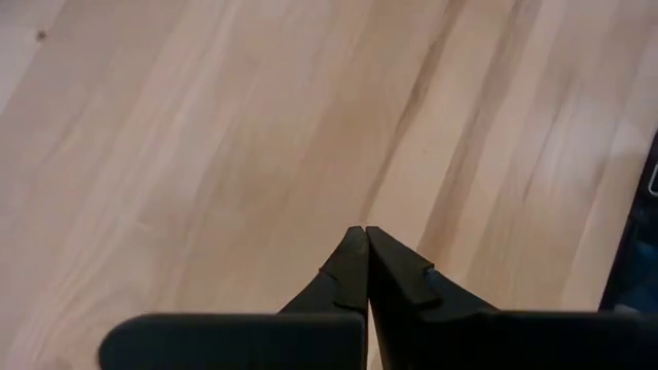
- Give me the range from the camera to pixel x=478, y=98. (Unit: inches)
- I'd estimate 9.3 in.
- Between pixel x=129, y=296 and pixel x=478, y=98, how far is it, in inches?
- 9.9 in
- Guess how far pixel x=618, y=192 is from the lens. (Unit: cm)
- I'd say 28.5 cm.
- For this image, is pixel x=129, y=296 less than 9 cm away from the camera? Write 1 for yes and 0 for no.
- 0
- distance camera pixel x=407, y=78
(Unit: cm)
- I'd say 21.9 cm.
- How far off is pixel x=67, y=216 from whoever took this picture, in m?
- Roughly 0.162 m from the viewpoint.
